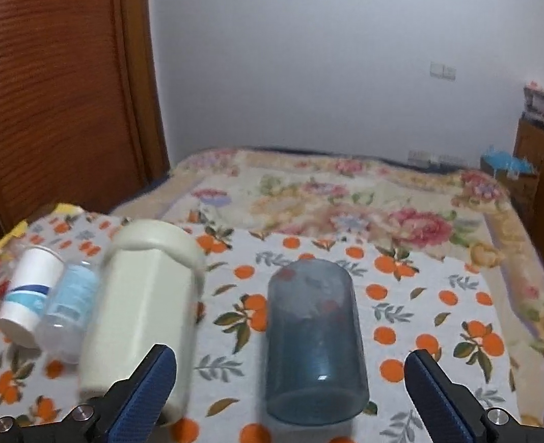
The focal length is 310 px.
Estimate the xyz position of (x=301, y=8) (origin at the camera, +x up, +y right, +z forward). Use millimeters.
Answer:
(1377, 164, 1670)

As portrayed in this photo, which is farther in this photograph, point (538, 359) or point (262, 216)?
point (262, 216)

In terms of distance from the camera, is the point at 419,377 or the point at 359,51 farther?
the point at 359,51

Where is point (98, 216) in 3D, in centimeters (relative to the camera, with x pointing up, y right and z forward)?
(1.6, -27.4, 44.1)

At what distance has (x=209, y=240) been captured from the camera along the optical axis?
36.4cm

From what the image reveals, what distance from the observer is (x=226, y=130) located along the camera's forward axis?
7.446ft

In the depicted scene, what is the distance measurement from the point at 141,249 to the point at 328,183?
0.973 m

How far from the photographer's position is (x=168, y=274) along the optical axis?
0.206 metres

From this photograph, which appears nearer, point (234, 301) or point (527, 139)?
point (234, 301)

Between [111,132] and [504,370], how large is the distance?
4.398 feet

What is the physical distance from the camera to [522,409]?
1.130ft

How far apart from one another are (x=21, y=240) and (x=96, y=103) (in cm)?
80.3

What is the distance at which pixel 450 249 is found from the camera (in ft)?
2.484

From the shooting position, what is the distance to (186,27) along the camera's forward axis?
1903 millimetres

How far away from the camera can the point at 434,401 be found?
7.4 cm

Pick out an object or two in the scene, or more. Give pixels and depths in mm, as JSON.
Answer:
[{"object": "blue cup", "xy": [314, 343], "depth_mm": 166}, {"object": "cream cup", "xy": [145, 312], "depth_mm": 175}, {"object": "flowered bedspread", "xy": [349, 200], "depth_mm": 1007}]

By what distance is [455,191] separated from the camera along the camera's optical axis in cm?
104.7

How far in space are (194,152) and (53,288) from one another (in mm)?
2331
